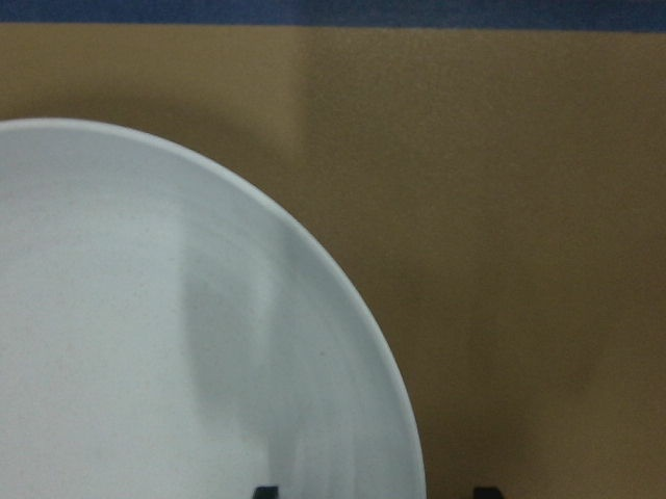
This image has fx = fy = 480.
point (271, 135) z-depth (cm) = 16.6
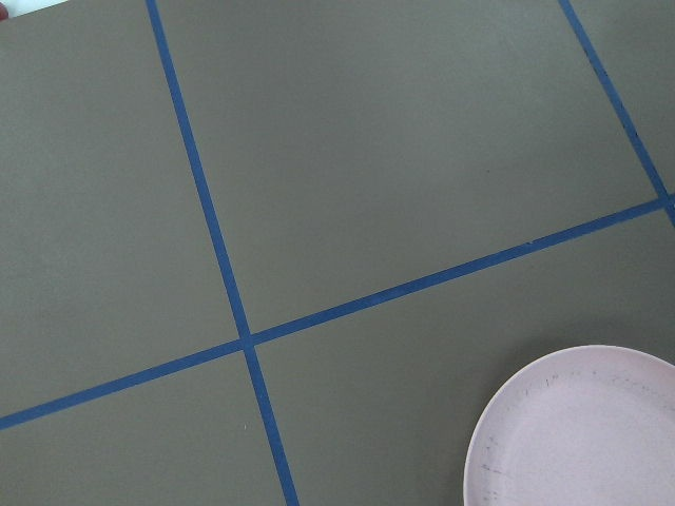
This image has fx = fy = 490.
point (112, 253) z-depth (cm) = 44.9
